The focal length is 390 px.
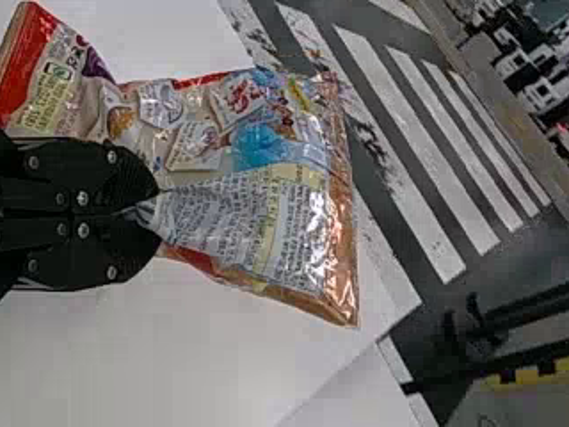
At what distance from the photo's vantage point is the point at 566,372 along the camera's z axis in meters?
1.739

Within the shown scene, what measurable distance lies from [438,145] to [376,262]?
1969 mm

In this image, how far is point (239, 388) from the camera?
13.17 inches

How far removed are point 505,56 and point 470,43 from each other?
2532 mm

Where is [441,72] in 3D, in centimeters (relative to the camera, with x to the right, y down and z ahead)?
(207.8, -187.1, 509.7)

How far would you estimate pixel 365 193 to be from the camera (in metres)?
2.210

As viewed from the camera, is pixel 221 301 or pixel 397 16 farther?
pixel 397 16

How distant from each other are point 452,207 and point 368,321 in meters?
2.717

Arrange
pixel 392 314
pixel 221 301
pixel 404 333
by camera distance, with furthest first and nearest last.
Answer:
pixel 404 333, pixel 392 314, pixel 221 301

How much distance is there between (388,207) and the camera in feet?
7.550

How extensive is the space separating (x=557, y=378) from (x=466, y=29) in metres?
5.877

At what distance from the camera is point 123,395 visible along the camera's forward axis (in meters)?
0.277

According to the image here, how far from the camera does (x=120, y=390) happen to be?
27.6 cm

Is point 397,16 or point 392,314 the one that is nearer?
point 392,314

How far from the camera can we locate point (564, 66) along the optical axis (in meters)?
7.881

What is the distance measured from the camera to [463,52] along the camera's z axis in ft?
19.186

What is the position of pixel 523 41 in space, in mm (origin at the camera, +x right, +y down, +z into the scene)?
(5225, -3757, 8415)

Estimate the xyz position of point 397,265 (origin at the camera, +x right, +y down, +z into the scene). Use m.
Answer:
(0.591, 0.275, 2.032)

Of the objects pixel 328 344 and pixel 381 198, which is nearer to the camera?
pixel 328 344

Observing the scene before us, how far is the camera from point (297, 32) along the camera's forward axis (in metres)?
2.764

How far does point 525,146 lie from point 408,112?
3.675m

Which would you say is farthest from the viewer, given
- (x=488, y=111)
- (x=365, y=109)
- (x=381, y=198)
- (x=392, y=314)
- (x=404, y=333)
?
(x=488, y=111)

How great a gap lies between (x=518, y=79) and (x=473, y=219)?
6.267 m
